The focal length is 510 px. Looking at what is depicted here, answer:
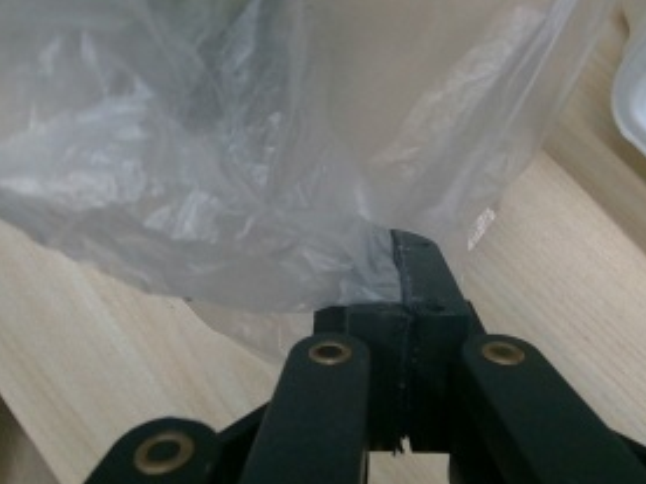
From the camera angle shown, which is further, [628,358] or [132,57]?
[132,57]

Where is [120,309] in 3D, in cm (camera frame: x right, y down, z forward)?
(-6.6, 2.2, 16.8)

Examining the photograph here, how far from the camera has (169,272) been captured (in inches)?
6.39

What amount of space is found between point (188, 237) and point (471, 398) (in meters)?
0.107

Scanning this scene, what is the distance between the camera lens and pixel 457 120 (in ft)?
0.544

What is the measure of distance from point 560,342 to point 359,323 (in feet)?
0.316

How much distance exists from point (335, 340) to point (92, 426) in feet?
0.392

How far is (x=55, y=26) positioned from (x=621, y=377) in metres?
0.219

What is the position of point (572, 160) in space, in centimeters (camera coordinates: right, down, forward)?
(8.2, -2.7, 16.4)

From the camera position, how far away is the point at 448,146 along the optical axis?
164mm

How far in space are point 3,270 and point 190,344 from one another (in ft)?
0.232

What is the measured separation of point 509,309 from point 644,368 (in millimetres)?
43

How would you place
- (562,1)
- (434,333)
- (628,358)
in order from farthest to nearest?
(562,1)
(628,358)
(434,333)

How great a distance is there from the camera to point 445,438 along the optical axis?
0.081 metres

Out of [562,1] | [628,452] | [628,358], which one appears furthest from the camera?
[562,1]

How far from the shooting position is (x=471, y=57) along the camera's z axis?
0.174 meters

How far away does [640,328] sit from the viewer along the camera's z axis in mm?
150

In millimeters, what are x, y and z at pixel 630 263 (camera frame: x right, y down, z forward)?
(96, 7, 155)

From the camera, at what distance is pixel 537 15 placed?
0.174 meters

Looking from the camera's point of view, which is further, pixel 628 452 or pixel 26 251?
pixel 26 251

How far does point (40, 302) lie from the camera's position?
0.562ft

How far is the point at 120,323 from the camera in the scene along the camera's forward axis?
0.167 m

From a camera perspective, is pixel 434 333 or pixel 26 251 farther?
pixel 26 251
